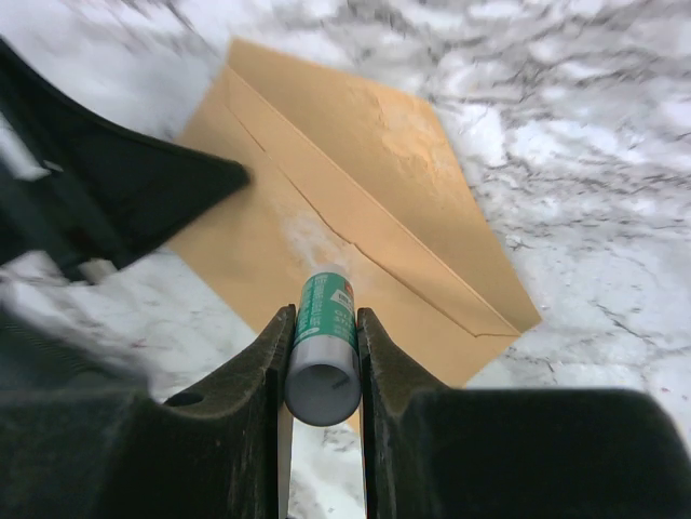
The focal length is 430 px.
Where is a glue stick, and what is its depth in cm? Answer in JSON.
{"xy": [322, 381], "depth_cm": 10.9}
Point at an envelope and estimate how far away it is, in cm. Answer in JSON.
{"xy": [358, 188], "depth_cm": 22.9}
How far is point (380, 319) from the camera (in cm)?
23.7
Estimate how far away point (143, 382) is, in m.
0.29
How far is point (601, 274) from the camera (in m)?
0.20
